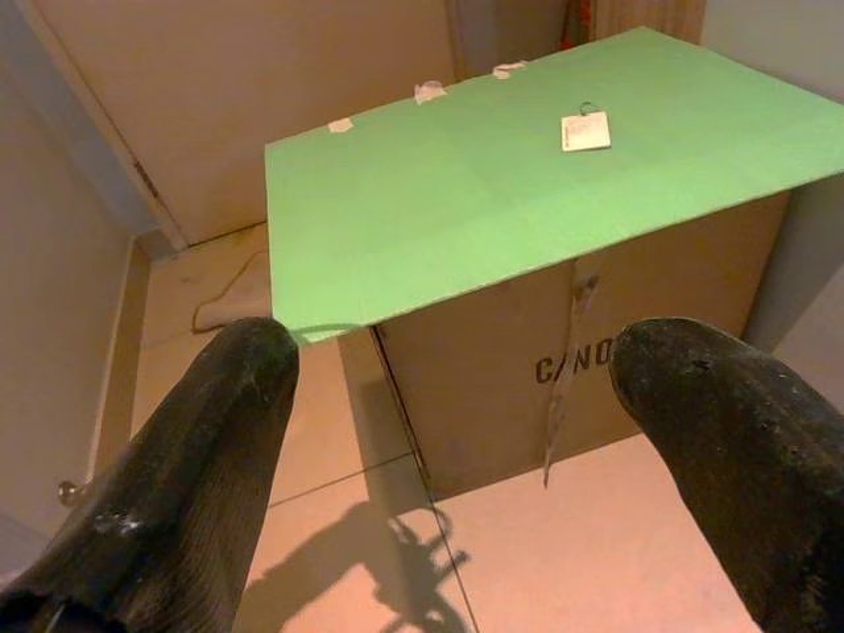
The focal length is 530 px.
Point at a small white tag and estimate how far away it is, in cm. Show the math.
Location: (583, 129)
Opposite edges: (561, 128), (608, 125)
Size in pixels = √((608 − 561)² + (128 − 125)²) = 47 px
Physical size ≈ 5.2 cm
Distance from the camera = focal length × physical size / size in pixels = 530 × 5.2 / 47 = 58.6 cm
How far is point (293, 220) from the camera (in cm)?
61.8
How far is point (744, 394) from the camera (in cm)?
7.0
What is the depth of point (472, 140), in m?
0.66
